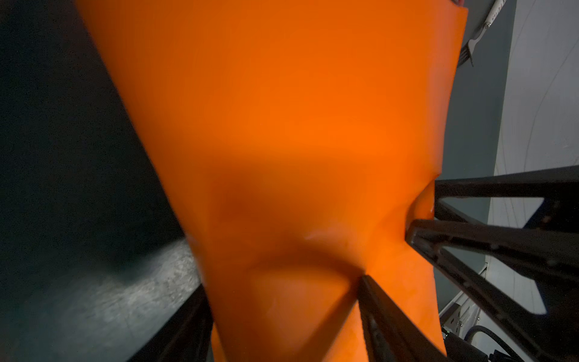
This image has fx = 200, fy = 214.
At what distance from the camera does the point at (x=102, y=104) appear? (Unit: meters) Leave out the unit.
0.093
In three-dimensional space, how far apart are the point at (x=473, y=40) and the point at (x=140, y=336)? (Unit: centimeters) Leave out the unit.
51.0
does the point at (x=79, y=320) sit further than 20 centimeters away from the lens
no
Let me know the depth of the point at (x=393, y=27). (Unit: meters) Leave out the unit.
0.062
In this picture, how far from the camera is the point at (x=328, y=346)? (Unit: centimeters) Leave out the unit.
7.8
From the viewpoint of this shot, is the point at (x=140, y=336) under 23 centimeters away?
yes
